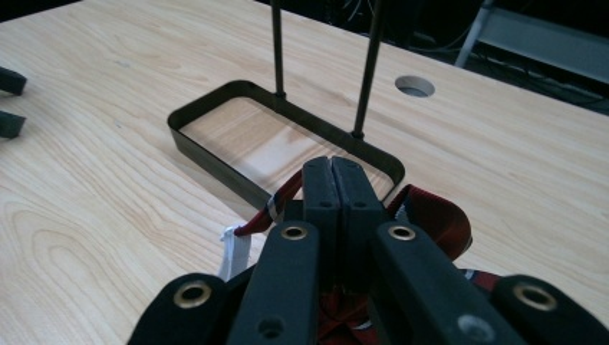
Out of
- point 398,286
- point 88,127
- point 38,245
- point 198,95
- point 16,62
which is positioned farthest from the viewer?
point 16,62

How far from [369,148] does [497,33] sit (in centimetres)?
147.4

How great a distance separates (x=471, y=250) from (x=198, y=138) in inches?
9.84

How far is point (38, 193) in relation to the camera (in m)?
0.254

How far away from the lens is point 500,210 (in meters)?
0.263

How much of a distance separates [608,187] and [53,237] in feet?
1.542

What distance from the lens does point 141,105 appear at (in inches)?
13.38

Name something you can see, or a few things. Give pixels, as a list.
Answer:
- red strap (434, 216)

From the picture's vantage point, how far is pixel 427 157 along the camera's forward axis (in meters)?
0.303

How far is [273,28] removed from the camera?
25.3 cm

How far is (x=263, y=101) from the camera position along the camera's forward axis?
0.327m

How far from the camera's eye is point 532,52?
1.319 m

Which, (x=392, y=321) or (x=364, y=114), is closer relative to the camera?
(x=392, y=321)

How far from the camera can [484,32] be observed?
1.390 m

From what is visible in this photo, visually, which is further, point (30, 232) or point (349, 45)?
point (349, 45)

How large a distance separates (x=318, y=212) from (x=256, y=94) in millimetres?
272

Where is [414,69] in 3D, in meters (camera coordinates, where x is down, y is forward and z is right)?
(-0.138, 0.419, 0.149)

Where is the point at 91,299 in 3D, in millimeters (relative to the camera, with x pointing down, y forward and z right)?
(82, 200, -137)
